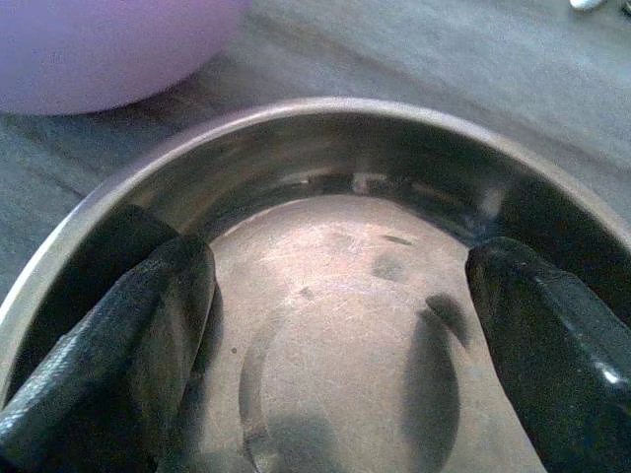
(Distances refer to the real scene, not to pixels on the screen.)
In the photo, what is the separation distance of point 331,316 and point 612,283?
71 millimetres

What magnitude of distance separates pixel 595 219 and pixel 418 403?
0.215 ft

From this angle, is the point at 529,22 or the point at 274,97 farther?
the point at 529,22

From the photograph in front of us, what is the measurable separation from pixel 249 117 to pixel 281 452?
0.271ft

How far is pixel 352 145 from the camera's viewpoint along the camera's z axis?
0.387ft

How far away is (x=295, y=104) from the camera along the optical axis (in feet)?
0.36

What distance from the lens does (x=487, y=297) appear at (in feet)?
0.29

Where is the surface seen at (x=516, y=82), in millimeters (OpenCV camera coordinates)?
(85, -63, 163)

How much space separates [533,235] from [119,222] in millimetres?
110

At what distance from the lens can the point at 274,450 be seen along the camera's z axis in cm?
8.8

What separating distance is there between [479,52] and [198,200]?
140 millimetres

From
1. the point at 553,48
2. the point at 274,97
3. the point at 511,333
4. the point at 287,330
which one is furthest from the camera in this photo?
the point at 553,48

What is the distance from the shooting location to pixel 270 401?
93mm

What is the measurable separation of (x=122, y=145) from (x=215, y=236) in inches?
1.66

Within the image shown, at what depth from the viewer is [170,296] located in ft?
0.23

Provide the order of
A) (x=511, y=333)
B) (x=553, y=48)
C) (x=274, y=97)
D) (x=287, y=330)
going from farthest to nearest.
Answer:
(x=553, y=48)
(x=274, y=97)
(x=287, y=330)
(x=511, y=333)

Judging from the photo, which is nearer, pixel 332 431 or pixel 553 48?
pixel 332 431

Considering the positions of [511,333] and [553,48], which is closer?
[511,333]

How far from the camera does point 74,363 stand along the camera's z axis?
0.182 feet

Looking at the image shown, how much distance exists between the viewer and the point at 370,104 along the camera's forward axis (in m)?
0.11

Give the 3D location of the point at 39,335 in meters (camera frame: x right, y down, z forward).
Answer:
(-0.049, 0.019, 0.071)

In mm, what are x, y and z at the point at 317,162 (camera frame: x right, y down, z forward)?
(2, -21, 119)

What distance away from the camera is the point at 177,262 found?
0.264ft
